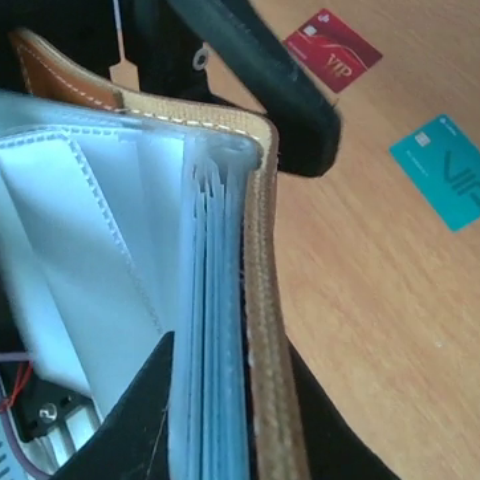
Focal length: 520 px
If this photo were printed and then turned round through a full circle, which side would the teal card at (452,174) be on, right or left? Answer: right
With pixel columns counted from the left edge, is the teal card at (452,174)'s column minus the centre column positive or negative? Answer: positive
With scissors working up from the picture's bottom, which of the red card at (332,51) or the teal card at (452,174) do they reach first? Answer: the teal card
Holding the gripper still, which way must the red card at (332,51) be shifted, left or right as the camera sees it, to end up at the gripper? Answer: left
